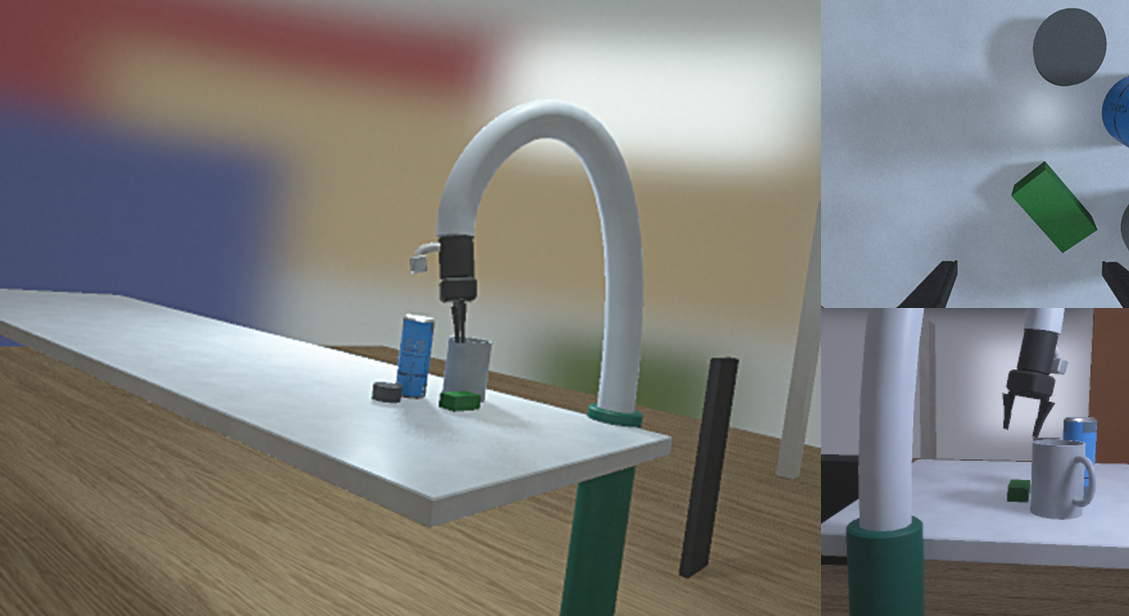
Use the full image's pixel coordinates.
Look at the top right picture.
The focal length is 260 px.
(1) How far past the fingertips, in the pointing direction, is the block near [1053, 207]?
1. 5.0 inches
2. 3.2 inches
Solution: 2
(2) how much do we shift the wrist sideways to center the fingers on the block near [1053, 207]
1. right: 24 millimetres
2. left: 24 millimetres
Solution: 1
